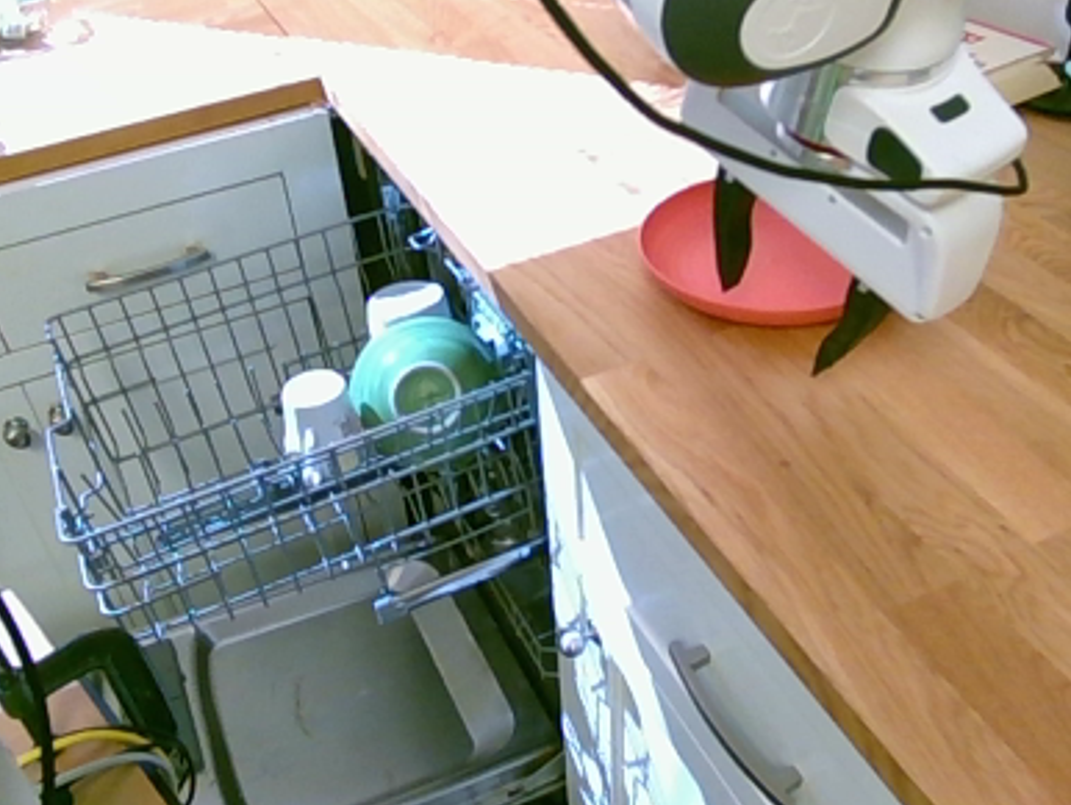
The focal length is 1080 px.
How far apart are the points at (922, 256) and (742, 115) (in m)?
0.134
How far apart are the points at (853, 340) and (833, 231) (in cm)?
8.1
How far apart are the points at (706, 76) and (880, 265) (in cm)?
17.1
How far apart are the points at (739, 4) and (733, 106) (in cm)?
19.5
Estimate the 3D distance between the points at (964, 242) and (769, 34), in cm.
16.1
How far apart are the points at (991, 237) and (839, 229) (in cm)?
7.7
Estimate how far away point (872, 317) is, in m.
0.618
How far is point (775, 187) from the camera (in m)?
0.604
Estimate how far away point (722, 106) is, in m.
0.613
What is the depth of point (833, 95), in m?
0.506
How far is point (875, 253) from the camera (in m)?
0.561
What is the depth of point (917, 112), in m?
0.496
